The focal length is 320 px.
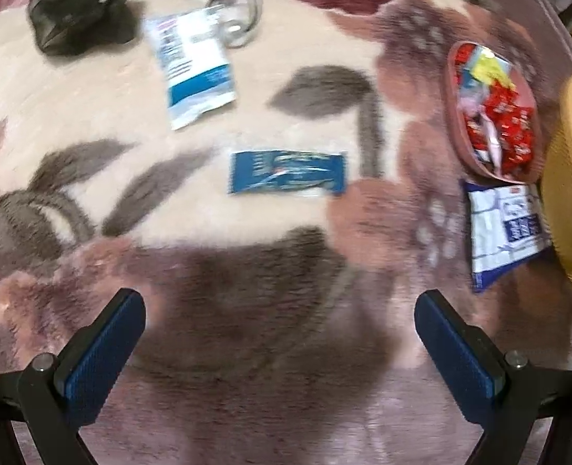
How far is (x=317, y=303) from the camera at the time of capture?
20.4 cm

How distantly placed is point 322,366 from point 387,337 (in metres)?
0.049

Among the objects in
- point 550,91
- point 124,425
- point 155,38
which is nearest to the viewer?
point 124,425

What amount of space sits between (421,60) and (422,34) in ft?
0.126

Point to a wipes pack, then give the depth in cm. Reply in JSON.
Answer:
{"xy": [503, 233], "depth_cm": 23.1}

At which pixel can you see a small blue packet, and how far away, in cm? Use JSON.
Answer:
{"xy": [287, 172], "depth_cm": 21.1}

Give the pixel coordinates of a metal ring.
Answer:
[238,8]

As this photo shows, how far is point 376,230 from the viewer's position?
8.65 inches

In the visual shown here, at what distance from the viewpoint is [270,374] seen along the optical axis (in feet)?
0.626

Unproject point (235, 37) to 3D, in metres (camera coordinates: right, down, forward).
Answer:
(-0.041, -0.154, 0.221)

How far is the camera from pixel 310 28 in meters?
0.238

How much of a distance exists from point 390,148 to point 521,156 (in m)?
0.134

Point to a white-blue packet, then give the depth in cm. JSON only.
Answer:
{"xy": [192, 69], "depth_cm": 19.9}

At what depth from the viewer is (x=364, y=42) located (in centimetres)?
23.9

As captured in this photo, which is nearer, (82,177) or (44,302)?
(44,302)

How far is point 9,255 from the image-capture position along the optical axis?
0.589 feet

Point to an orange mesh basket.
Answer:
(552,165)

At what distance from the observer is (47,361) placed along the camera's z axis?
0.064 meters

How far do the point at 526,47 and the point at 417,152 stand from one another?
11.60 inches

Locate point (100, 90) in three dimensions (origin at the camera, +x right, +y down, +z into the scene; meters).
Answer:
(-0.151, -0.111, 0.212)

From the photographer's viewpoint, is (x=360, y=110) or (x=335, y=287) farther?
(x=360, y=110)

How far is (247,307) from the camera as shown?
202 millimetres

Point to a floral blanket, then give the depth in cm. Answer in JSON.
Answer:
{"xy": [21, 113], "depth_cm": 19.7}
